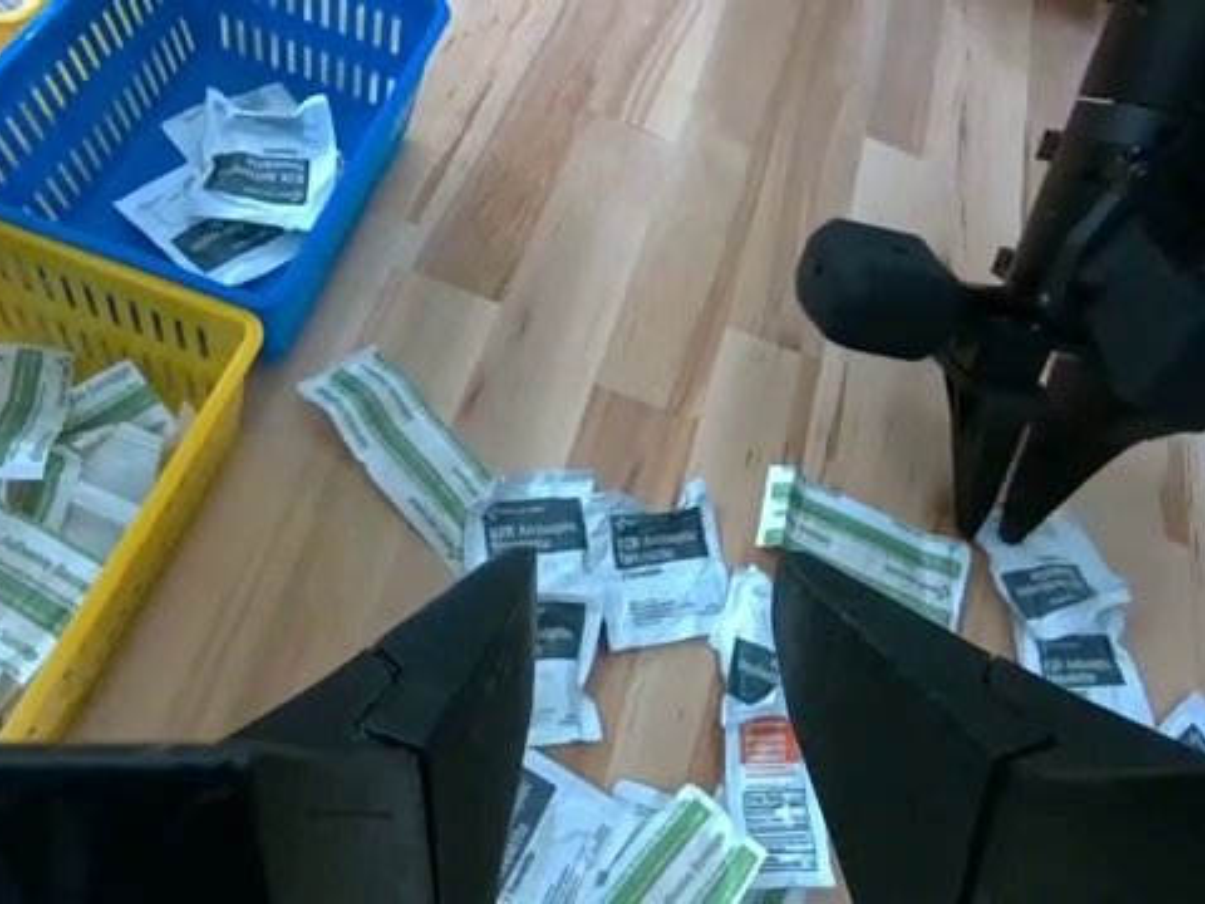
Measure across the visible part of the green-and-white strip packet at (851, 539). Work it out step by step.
Physical span: about 8.5 cm
Edges: (764, 501), (964, 588)
Span in pixels = sqrt((964 - 764)^2 + (588 - 501)^2) = 218 px
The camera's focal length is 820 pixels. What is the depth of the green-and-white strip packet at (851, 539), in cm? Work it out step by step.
Distance from the camera = focal length * physical span / span in pixels = 820 * 8.5 / 218 = 32.0 cm
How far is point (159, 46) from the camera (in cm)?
30.8
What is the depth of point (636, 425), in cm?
31.0
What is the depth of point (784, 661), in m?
0.102
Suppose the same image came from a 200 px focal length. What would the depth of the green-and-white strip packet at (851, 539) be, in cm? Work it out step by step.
Distance from the camera = focal length * physical span / span in pixels = 200 * 8.5 / 218 = 7.8 cm
